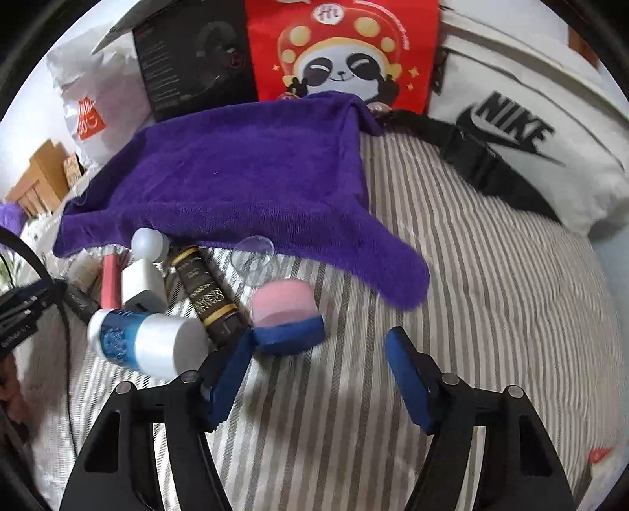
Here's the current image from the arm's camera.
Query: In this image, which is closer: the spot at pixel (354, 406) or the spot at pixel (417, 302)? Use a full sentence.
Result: Between the spot at pixel (354, 406) and the spot at pixel (417, 302), the one closer to the camera is the spot at pixel (354, 406).
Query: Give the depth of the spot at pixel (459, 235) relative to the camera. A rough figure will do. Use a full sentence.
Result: Seen from the camera, the spot at pixel (459, 235) lies at a depth of 16 cm.
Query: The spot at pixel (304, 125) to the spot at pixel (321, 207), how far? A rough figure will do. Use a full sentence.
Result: The spot at pixel (304, 125) and the spot at pixel (321, 207) sit about 18 cm from each other.
